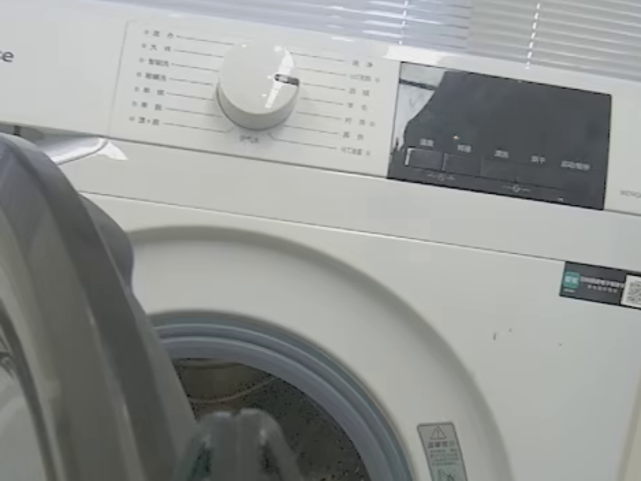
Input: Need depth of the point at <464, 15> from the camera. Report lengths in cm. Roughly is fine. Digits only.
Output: 117
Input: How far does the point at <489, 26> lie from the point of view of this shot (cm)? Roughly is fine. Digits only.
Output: 117
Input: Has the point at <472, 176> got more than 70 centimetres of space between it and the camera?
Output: No.
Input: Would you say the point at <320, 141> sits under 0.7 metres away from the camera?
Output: Yes.
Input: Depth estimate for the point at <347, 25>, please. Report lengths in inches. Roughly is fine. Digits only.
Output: 45
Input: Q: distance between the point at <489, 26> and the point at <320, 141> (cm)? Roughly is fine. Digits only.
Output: 80
